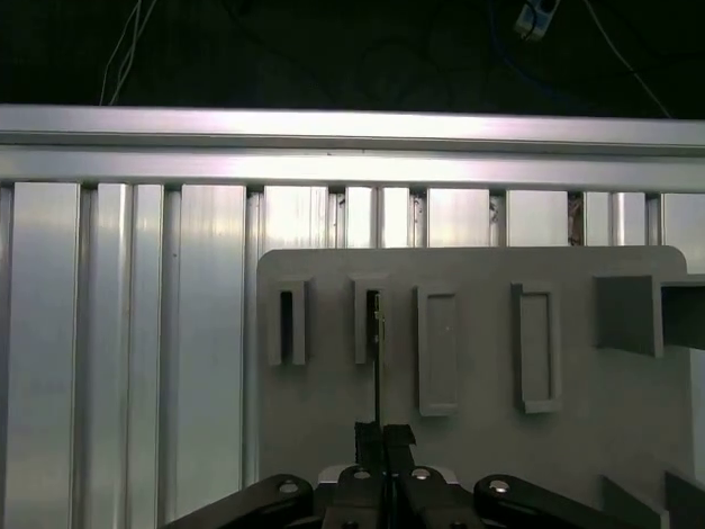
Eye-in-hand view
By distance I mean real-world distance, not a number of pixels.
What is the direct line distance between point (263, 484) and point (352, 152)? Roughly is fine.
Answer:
Roughly 160 mm in a straight line.
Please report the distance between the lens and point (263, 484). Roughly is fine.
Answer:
Somewhere near 104 mm.
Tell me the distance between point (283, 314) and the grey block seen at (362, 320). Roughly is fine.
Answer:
My estimate is 34 mm.
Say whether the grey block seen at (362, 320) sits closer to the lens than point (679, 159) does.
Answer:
yes
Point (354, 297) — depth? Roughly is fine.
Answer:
208 mm from the camera.
